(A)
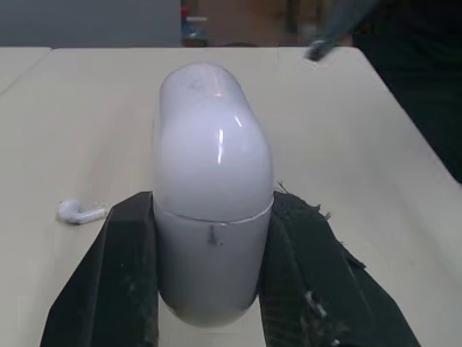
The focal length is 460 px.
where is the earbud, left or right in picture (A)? Left.
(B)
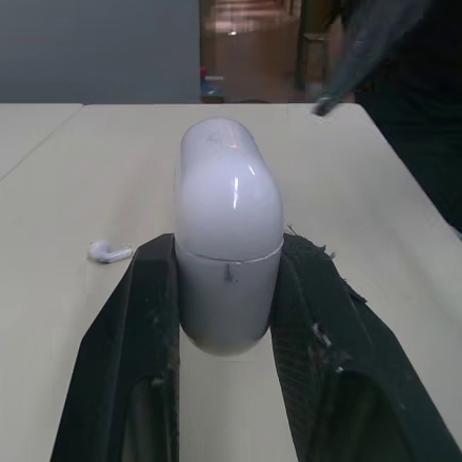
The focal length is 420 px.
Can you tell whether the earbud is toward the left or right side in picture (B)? Left.
